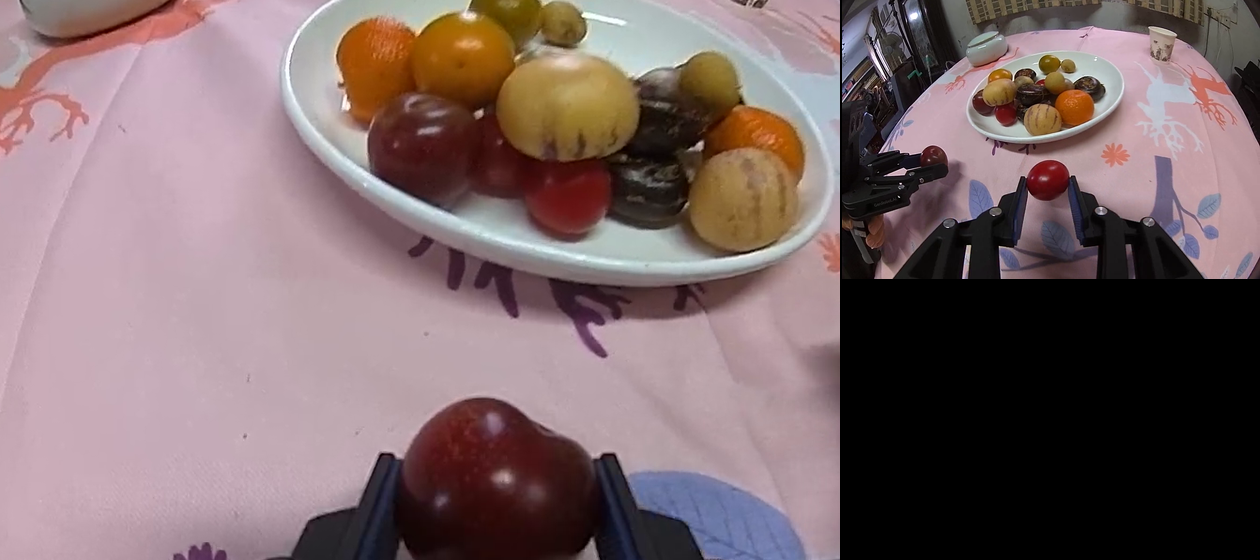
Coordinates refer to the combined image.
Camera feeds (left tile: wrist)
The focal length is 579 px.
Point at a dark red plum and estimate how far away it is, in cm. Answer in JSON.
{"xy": [496, 494], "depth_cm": 9.6}
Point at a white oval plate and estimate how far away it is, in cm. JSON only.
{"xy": [327, 100], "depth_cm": 22.5}
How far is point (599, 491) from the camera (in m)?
0.107
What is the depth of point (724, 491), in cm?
16.5
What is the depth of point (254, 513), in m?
0.141
